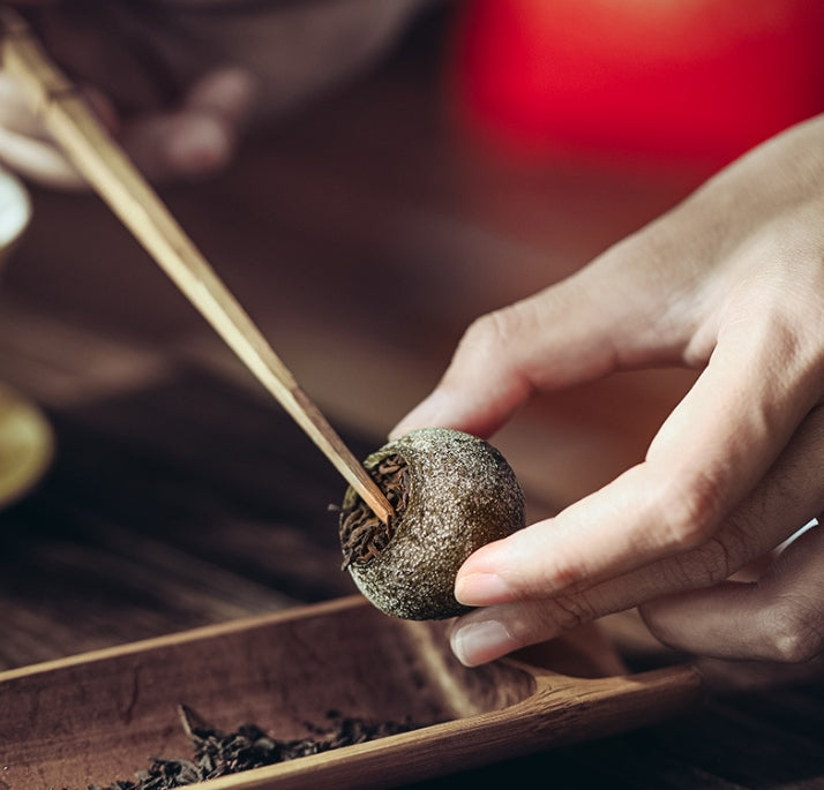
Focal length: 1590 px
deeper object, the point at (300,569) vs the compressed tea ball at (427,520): the point at (300,569)
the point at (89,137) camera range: 37.1cm
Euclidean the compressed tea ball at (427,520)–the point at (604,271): 7.1cm
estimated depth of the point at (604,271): 33.9cm
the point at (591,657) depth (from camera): 32.7cm
